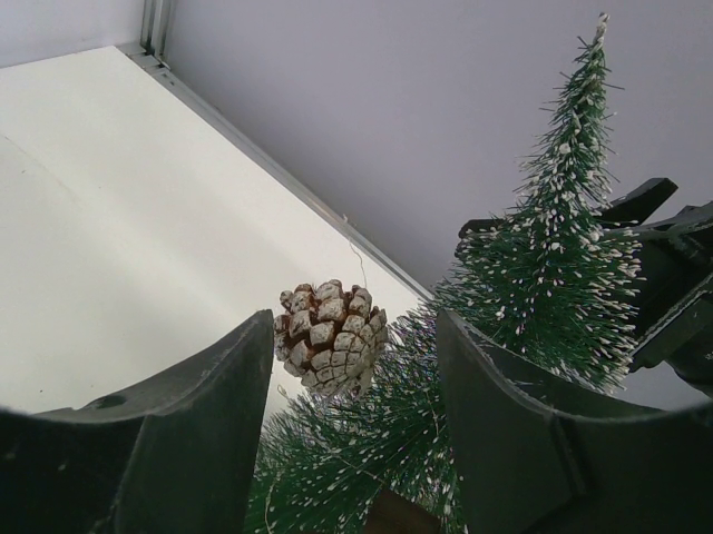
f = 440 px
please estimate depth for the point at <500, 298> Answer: 6.9 inches.
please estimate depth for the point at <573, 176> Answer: 6.1 inches.
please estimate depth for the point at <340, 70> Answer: 23.0 inches.
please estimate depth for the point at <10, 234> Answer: 16.2 inches.
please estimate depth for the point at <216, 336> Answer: 17.8 inches.
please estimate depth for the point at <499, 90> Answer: 20.0 inches.
